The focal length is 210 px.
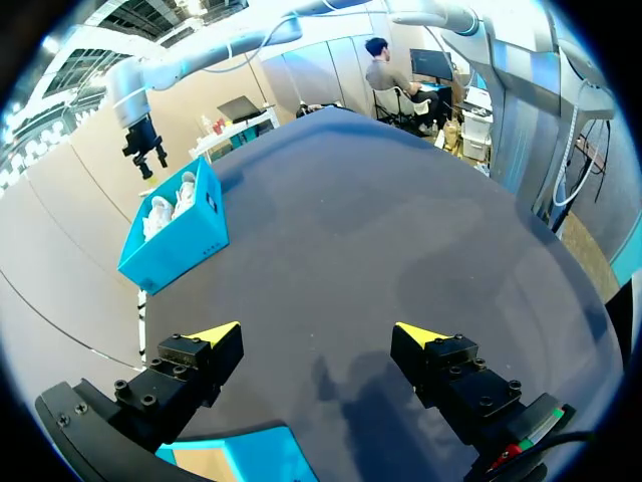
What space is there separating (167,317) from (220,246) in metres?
0.23

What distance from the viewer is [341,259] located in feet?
1.23

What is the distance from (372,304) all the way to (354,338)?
0.06 metres

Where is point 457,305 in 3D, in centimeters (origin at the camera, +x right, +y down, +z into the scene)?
(21.2, 9.1, 26.4)

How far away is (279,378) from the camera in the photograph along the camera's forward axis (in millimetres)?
273

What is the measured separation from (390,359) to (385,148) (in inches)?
21.70

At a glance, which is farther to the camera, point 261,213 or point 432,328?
point 261,213

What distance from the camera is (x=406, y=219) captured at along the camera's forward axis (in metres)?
0.39

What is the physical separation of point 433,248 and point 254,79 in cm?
231.8

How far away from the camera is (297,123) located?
35.28 inches

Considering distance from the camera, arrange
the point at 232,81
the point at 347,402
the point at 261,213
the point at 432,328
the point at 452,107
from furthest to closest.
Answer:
the point at 452,107 → the point at 232,81 → the point at 261,213 → the point at 432,328 → the point at 347,402

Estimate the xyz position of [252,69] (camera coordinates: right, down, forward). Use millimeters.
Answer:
(-681, -1804, 1532)

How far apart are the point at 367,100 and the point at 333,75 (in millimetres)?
484

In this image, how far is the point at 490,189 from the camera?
0.37 metres

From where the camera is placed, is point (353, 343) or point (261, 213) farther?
point (261, 213)

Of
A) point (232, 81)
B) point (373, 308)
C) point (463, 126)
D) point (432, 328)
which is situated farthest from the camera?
point (232, 81)

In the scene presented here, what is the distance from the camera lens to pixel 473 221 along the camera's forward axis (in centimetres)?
33.8

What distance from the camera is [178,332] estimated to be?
0.36 m

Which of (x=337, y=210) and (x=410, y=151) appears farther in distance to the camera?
(x=410, y=151)

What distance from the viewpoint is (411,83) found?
4.876 ft

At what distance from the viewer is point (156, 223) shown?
1.644 feet

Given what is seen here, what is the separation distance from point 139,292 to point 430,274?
0.88m

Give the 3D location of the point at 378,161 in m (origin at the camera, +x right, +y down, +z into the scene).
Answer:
(0.162, -0.229, 0.526)
